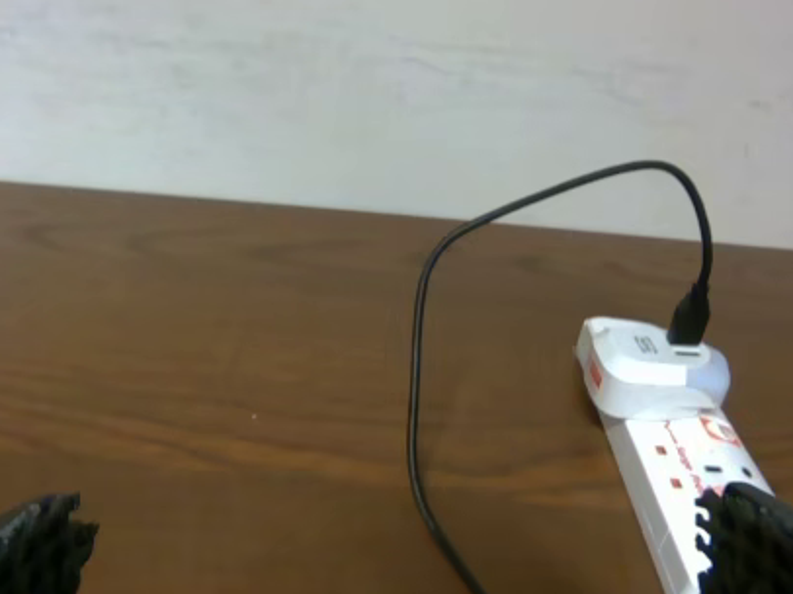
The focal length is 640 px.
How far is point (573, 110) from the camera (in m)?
0.558
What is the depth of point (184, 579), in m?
0.266
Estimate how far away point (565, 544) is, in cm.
29.2
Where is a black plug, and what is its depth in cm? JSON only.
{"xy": [690, 315], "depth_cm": 33.8}
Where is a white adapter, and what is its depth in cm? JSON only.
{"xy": [655, 383], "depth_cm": 32.3}
